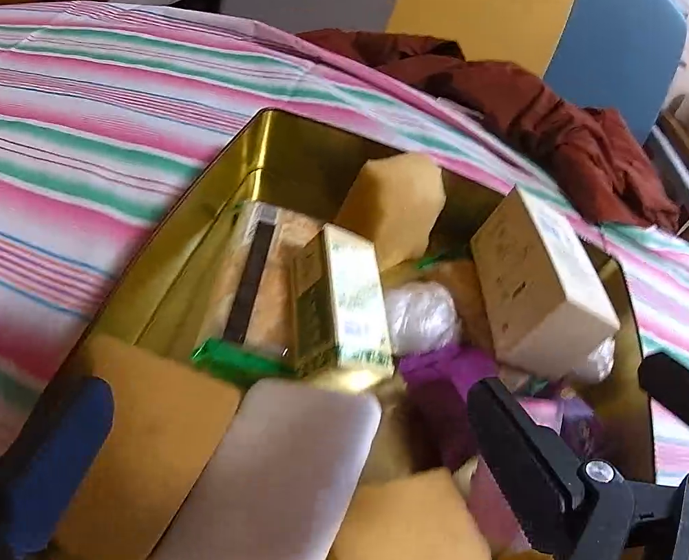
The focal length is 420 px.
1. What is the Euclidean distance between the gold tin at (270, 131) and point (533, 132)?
288 mm
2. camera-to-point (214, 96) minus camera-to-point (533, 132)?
-66 mm
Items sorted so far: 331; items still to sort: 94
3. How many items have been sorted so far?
331 items
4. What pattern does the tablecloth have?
It has stripes in pink, green, blue and white.
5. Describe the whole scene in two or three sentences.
A shiny gold container holds a jumble of small boxes, soap-like or sponge-like pieces, and wrapped items in purple and clear plastic. It rests on a colourful tablecloth, with a crumpled reddish-brown cloth behind it. Dark gripper fingers reach in at the lower edges of the photo.
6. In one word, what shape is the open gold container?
Rectangular
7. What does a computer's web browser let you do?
View websites
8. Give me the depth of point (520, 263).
208 mm
